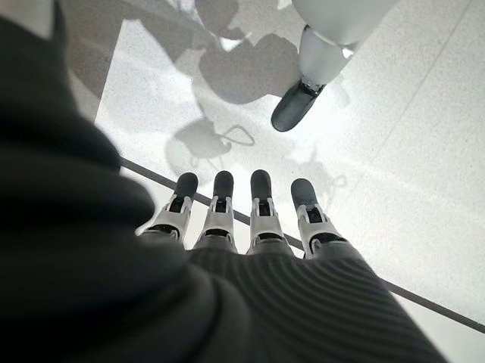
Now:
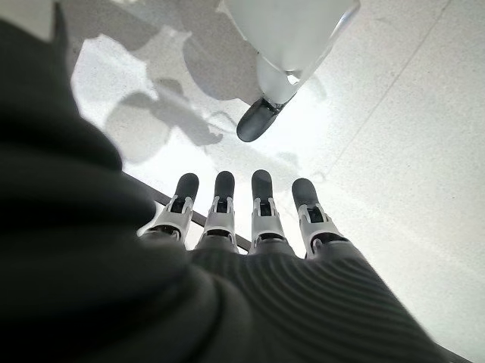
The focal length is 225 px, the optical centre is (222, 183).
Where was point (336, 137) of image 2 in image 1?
[382, 116]
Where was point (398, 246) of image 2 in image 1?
[462, 232]
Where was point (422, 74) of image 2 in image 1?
[470, 40]
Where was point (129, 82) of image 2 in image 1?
[161, 85]
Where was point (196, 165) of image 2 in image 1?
[231, 161]
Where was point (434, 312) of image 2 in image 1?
out of view
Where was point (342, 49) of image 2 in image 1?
[381, 21]
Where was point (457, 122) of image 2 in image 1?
out of view
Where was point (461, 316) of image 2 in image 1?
out of view
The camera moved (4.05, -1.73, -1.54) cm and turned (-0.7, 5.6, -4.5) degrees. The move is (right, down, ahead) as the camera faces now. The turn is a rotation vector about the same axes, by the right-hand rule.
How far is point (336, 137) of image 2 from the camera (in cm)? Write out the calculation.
Same point in image 1: (382, 116)
Lens distortion: small
With the camera's turn undone = (382, 116) rotated by (0.7, -5.6, 4.5) degrees = (356, 128)
Disparity in x = 356 - 336 = 20 px
Pixels from centre = 356 - 222 = 134 px
Depth = (focal length * move right - pixels from centre * move ahead) / disparity = (225 * 4.05 - 134 * (-1.54)) / 20 = (911.25 - (-206.36)) / 20 = 1117.61 / 20 = 55.9 cm
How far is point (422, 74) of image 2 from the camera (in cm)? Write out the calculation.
Same point in image 1: (470, 40)
Lens distortion: too large to triangulate
Depth ≈ 51.4 cm
